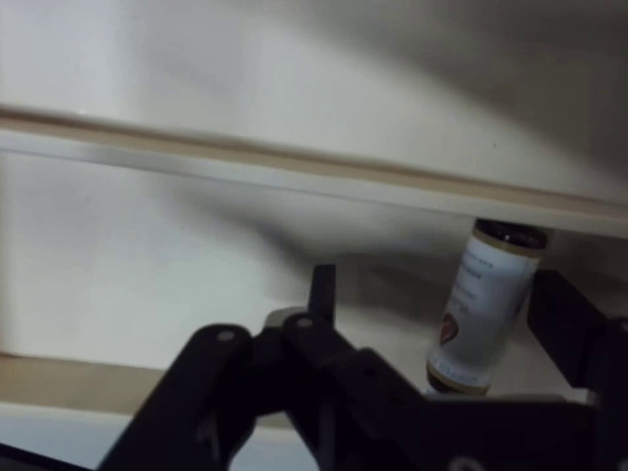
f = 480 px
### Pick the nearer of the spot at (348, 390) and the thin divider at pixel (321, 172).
The spot at (348, 390) is in front.

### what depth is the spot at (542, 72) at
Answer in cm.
I'd estimate 15.1cm.

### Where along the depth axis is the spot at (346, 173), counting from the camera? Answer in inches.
About 6.0in from the camera.

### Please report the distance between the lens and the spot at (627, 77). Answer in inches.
It's roughly 5.9in from the lens.

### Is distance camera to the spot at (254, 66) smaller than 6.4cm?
no

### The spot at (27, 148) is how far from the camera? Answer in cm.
It's roughly 14.4cm from the lens.

